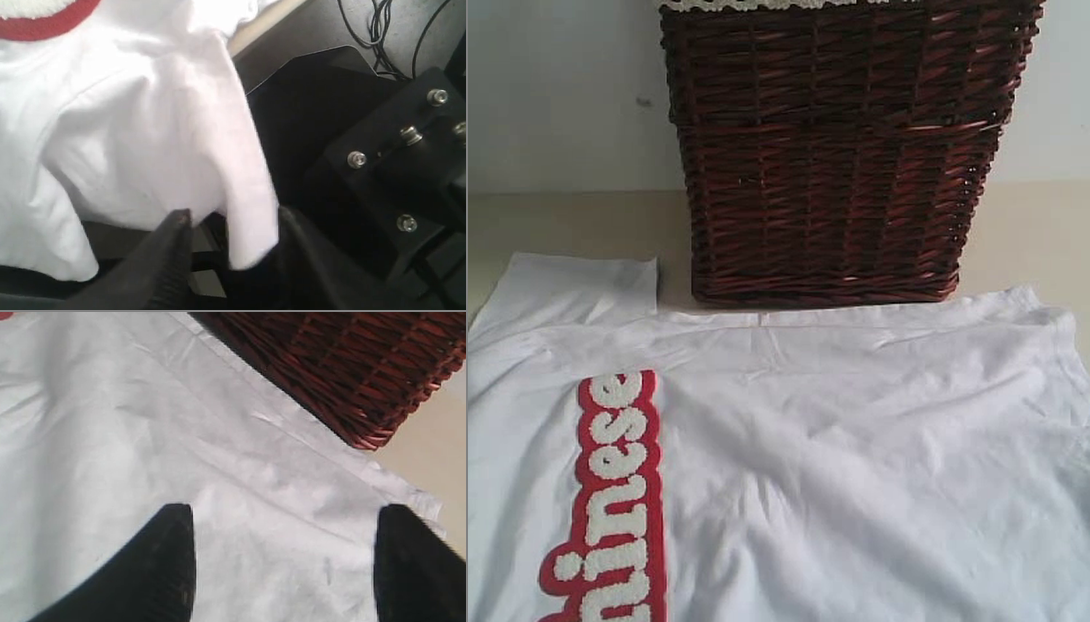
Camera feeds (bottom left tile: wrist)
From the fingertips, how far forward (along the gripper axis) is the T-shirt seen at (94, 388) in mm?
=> 284 mm.
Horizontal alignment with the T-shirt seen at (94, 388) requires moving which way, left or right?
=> Left.
